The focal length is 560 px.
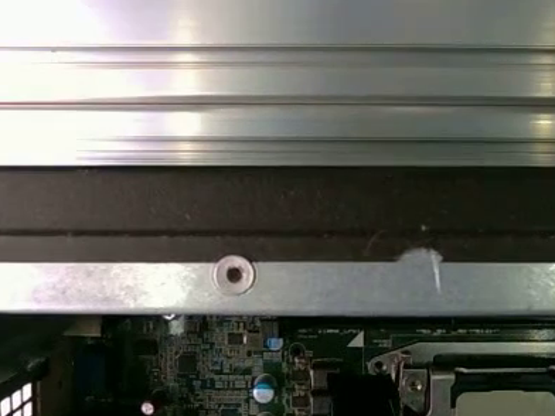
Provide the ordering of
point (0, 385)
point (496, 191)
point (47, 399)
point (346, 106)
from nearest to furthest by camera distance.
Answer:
point (496, 191) < point (0, 385) < point (47, 399) < point (346, 106)

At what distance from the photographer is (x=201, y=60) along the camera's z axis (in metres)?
0.24

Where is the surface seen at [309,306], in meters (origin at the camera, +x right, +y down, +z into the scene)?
(0.004, 0.012, 0.070)

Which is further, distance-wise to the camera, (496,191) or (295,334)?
(295,334)

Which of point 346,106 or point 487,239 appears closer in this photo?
point 487,239

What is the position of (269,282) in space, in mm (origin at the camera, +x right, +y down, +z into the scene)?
(-1, 9, 70)

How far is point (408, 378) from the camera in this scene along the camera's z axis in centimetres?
21.3

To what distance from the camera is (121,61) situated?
0.24 m

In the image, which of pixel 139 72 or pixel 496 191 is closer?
pixel 496 191

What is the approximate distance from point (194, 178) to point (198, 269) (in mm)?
11

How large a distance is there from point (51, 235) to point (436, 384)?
0.17m

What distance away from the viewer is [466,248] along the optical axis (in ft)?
0.22

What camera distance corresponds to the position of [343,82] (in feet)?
0.78

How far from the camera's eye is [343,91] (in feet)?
0.78

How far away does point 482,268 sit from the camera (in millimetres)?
68

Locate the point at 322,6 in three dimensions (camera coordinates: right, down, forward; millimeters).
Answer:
(19, -86, 234)

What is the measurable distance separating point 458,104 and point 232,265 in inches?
7.53

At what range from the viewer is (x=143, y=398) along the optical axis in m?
0.23

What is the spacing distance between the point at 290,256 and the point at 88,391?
177 millimetres

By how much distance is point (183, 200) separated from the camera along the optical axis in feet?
0.23

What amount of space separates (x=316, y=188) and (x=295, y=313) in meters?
0.02

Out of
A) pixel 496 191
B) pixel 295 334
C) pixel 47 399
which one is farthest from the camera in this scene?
pixel 295 334
